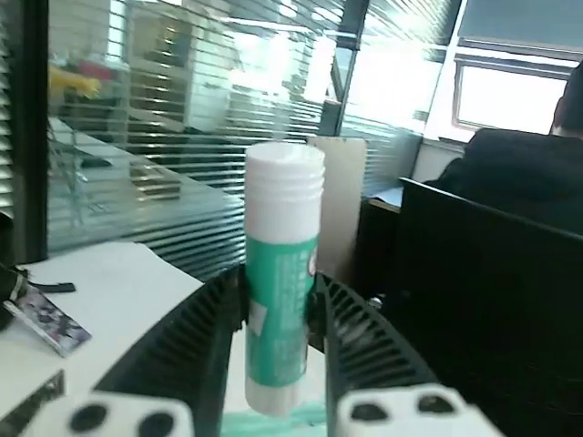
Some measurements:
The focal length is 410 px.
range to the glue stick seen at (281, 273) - 12.0cm
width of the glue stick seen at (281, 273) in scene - 2.0cm
